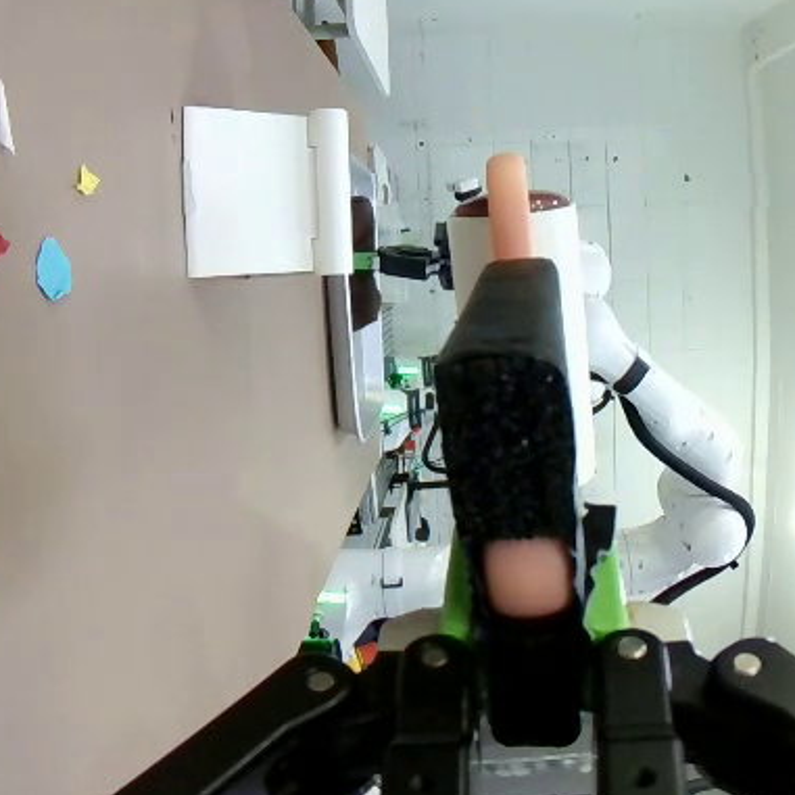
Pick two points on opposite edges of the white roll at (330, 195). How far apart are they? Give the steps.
True span: about 10.6 cm
Edges: (326, 109), (334, 273)
Apparent span = sqrt((334 - 326)^2 + (273 - 109)^2) = 164 px
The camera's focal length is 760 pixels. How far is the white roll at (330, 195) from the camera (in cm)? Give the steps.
Distance from the camera = focal length * true span / apparent span = 760 * 10.6 / 164 = 49.1 cm
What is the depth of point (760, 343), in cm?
414.1
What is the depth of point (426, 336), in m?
3.83
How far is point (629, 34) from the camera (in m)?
4.11
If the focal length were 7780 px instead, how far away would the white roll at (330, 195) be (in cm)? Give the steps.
Distance from the camera = focal length * true span / apparent span = 7780 * 10.6 / 164 = 502.9 cm
